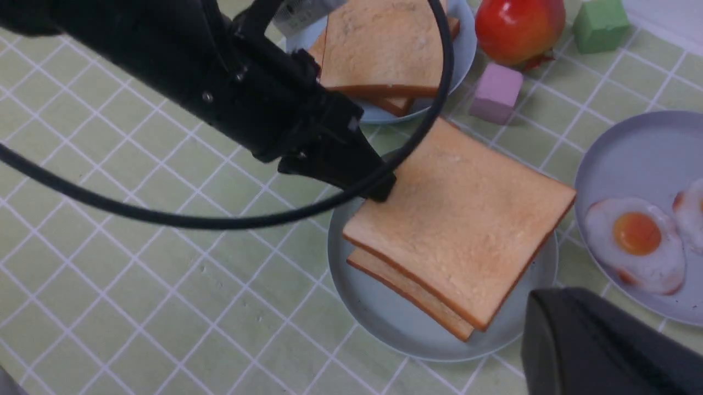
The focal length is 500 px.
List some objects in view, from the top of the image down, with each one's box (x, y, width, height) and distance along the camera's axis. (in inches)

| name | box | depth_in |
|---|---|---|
| green cube | [573, 0, 57, 54] | 18.0 |
| gray plate | [286, 0, 191, 124] | 19.2 |
| pink cube | [469, 64, 54, 61] | 17.2 |
| gray plate | [575, 111, 128, 215] | 17.3 |
| fried egg | [584, 197, 102, 98] | 16.1 |
| gray plate | [327, 199, 231, 163] | 16.0 |

